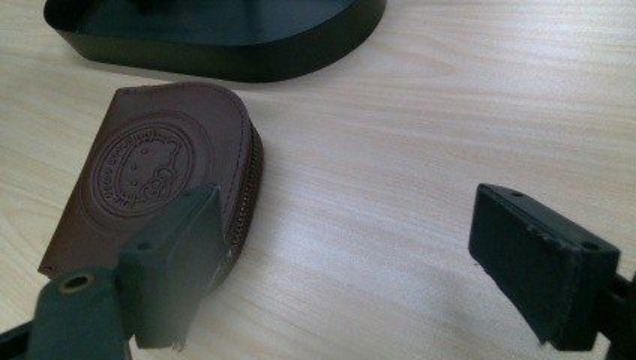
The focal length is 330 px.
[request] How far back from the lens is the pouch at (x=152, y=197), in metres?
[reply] Approximately 0.143 m.
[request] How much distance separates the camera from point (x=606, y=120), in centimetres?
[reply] Approximately 15.0 cm.
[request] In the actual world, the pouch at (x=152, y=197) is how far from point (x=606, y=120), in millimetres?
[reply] Approximately 210 mm.
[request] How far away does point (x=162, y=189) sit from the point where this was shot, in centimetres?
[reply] Approximately 14.4 cm.
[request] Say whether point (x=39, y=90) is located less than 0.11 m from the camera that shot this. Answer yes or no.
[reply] No.
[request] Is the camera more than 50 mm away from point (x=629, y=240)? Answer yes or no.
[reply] Yes.
